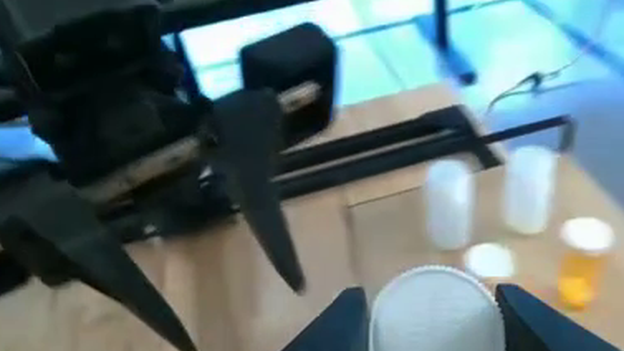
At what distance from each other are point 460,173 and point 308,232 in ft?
1.02

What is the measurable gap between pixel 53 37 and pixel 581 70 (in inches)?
100.48

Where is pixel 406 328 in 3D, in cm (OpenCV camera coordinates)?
(1.7, 2.7, 9.2)

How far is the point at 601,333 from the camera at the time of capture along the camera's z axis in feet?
0.99

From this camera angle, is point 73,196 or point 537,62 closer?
point 73,196

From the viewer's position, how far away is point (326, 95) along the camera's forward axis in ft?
0.82

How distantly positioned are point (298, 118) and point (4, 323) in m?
0.53

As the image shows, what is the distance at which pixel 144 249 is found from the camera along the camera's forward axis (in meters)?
0.67

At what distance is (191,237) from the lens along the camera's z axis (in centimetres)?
67.2

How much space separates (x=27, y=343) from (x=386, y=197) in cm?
42.1

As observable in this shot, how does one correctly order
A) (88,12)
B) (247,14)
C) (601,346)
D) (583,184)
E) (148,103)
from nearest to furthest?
1. (601,346)
2. (88,12)
3. (148,103)
4. (583,184)
5. (247,14)

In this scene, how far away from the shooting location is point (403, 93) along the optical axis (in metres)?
0.84

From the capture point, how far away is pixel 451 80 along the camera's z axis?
2.44m

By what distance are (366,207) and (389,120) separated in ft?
1.24

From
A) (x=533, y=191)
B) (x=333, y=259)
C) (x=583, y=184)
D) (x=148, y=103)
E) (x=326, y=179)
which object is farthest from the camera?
(x=326, y=179)

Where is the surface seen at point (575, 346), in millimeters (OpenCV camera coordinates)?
(38, 25, 71)

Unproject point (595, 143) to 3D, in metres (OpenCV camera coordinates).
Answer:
(1.082, -0.127, 1.938)

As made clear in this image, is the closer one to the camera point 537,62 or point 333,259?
point 333,259

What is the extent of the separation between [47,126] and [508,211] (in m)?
0.30

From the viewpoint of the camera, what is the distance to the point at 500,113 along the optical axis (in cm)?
220.6

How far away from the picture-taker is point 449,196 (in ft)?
1.16

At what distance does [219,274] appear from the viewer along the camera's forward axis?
613 mm

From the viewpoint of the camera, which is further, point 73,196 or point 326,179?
point 326,179
